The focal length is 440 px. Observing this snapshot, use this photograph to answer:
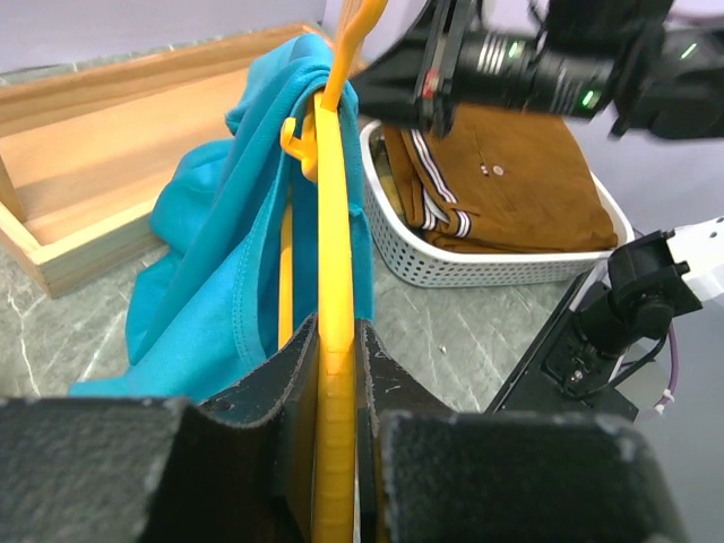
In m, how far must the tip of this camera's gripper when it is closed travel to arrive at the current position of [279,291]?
0.069

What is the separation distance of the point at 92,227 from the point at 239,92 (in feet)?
1.182

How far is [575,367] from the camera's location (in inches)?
19.90

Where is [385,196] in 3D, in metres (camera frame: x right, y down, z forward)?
(0.026, -0.084, 0.475)

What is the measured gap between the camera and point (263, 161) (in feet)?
0.704

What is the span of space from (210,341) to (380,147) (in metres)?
0.375

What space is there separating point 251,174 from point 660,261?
0.417 m

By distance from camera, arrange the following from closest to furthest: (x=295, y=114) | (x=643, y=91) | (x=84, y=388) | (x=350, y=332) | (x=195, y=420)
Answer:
(x=195, y=420)
(x=350, y=332)
(x=295, y=114)
(x=643, y=91)
(x=84, y=388)

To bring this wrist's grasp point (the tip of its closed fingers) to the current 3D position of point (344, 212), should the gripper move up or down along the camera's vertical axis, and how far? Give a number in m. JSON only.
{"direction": "up", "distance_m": 0.038}

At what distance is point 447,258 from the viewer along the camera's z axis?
0.446m

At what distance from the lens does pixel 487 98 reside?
332mm

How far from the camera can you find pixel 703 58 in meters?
0.281

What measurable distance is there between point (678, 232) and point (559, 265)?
0.122 metres

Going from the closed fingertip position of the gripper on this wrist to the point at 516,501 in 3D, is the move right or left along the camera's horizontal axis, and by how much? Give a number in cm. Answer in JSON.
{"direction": "right", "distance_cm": 1.6}

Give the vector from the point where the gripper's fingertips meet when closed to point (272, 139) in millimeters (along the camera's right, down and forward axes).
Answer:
(-35, -81, 58)

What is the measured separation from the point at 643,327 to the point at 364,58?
72.0cm

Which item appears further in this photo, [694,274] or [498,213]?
[498,213]

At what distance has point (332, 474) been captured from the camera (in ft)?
0.338

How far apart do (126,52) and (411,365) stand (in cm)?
62.9

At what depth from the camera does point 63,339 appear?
1.248ft

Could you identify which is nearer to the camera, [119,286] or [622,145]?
[119,286]

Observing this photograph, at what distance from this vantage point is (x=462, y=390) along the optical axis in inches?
18.04

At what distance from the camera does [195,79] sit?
64.6 centimetres

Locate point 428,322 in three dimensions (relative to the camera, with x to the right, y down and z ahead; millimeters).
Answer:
(76, 55, 500)

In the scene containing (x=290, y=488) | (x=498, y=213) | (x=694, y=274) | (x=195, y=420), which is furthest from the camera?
(x=498, y=213)

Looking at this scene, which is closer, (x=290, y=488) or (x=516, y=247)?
(x=290, y=488)

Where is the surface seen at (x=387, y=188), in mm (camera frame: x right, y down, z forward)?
(31, -100, 515)
